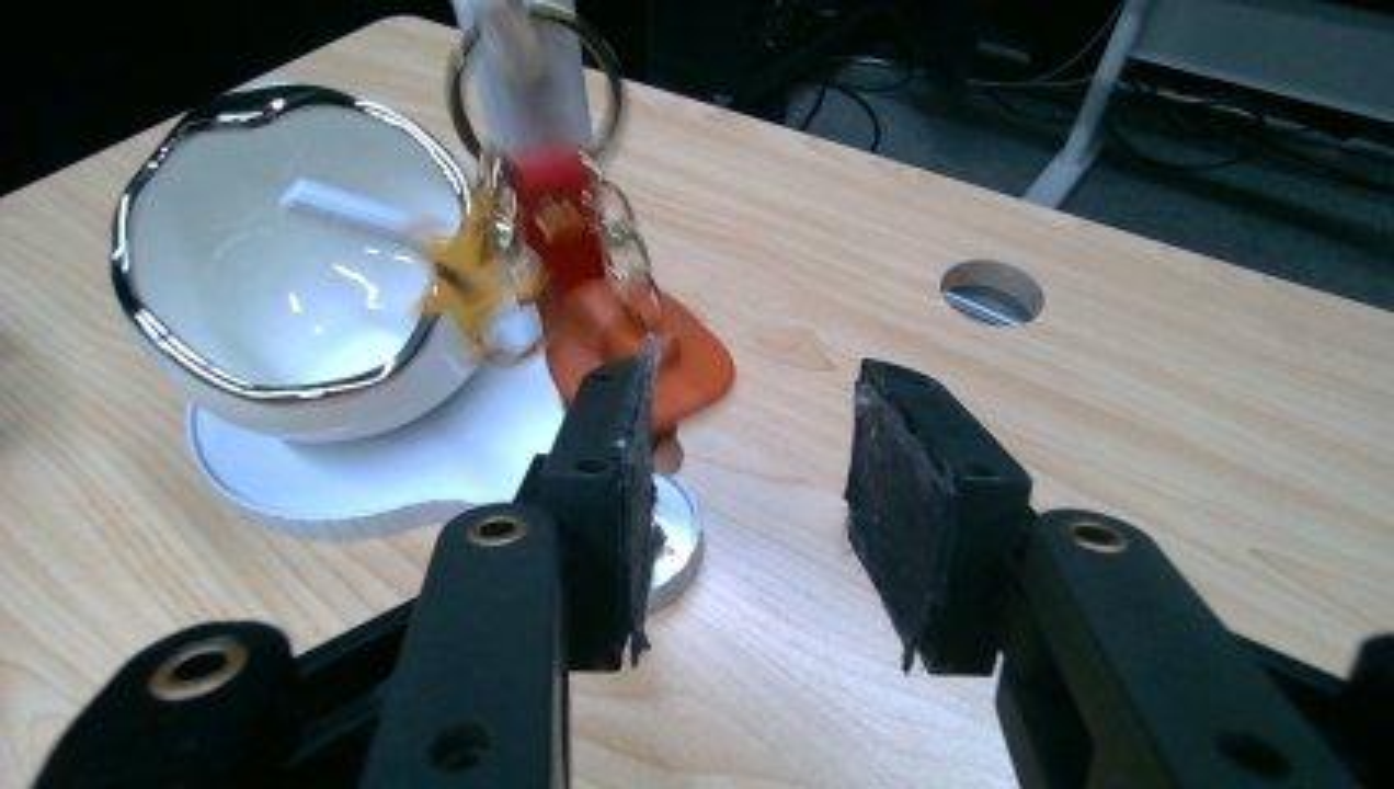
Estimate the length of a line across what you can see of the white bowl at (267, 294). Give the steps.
Real size ~ 12.5 cm
Edge pixels: (284, 86), (297, 438)
Size in pixels = sqrt((297 - 284)**2 + (438 - 86)**2) = 352 px
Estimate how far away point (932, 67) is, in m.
1.543
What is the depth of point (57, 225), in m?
0.426
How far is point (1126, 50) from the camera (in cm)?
128.3
